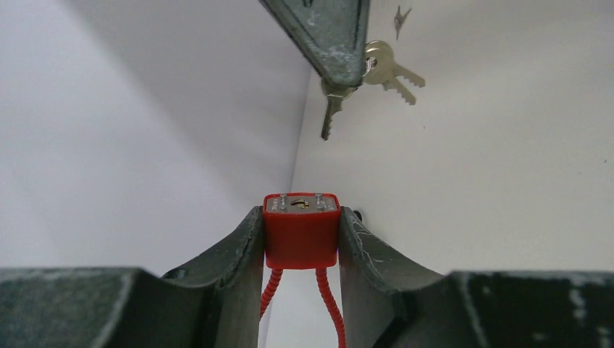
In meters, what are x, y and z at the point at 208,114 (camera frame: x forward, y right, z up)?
(0.674, -0.218, 0.131)

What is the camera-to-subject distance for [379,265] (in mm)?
80

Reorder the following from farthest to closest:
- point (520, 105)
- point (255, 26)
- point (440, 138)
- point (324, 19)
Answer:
1. point (255, 26)
2. point (440, 138)
3. point (520, 105)
4. point (324, 19)

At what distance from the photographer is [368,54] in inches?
4.98

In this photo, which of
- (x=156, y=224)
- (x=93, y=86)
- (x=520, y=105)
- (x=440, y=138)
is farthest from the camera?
(x=156, y=224)

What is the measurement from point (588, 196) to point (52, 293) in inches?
16.39

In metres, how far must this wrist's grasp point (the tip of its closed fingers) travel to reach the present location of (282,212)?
0.02

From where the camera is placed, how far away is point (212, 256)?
0.09 meters

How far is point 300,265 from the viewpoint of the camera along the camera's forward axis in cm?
13.8

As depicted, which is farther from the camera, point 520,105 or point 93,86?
point 93,86

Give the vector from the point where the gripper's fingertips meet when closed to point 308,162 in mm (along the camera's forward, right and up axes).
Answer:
(597, 0, 46)

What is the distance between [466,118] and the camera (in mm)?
429

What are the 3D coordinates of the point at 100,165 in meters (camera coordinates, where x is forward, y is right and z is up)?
(0.577, -0.391, 0.017)

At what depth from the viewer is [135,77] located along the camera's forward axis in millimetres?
594

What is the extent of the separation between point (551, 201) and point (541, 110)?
104 millimetres

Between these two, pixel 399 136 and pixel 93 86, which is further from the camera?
pixel 93 86

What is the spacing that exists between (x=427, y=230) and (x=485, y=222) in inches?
3.35

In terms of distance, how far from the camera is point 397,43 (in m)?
0.56

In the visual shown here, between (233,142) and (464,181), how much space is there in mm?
487

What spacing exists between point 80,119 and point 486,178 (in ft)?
2.19

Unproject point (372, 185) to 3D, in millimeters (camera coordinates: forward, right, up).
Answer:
(560, 114, -20)

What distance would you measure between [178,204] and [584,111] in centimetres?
67.1

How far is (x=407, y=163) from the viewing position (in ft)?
1.65

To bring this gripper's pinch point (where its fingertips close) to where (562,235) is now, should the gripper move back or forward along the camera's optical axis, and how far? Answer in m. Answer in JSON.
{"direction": "forward", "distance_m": 0.174}

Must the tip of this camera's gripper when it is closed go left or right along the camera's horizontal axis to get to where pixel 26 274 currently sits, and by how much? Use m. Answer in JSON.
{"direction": "left", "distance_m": 0.029}

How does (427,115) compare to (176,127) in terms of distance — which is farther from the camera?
(176,127)

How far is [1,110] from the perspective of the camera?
501 mm
